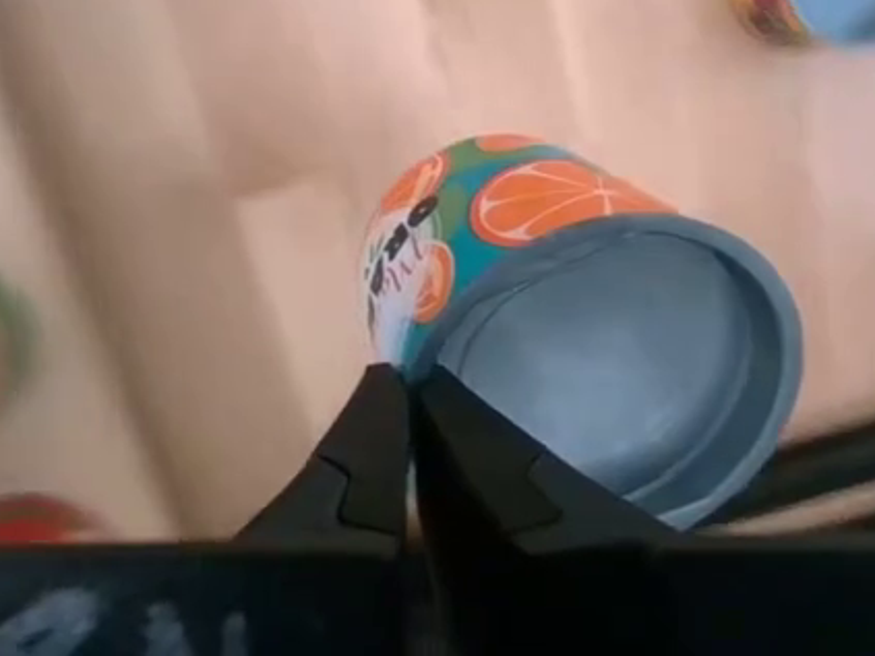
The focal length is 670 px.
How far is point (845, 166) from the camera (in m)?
0.28
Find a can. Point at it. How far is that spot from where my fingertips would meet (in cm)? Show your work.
Where the fingertips would meet: at (413, 397), depth ~ 10.9 cm
Can: at (607, 315), depth ~ 12.0 cm
Forward = object depth - fingertip depth = 12.0 - 10.9 = 1.1 cm
Right of the fingertips ~ 3.6 cm
Down from the fingertips ~ -1.3 cm
Total distance = sqrt(forward**2 + right**2 + down**2) = sqrt(1.1**2 + 3.6**2 + (-1.3)**2) = 4.0 cm
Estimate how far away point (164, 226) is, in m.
0.27
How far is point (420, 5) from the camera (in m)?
0.25
